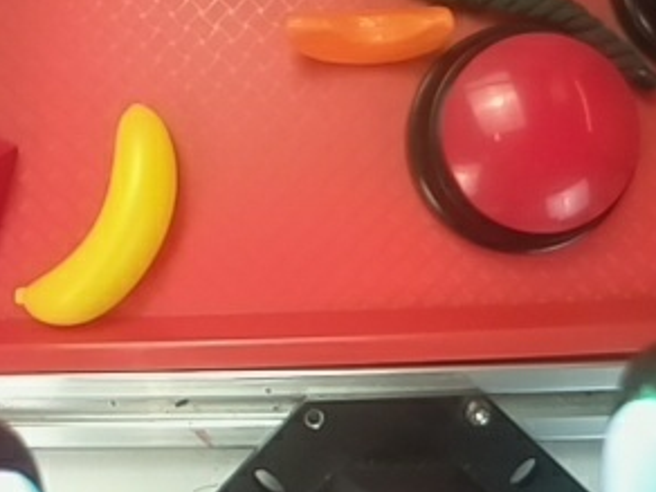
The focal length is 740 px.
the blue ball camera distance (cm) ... blue ball not visible
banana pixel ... (106, 216)
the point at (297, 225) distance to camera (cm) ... 29.3
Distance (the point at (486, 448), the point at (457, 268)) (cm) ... 6.9
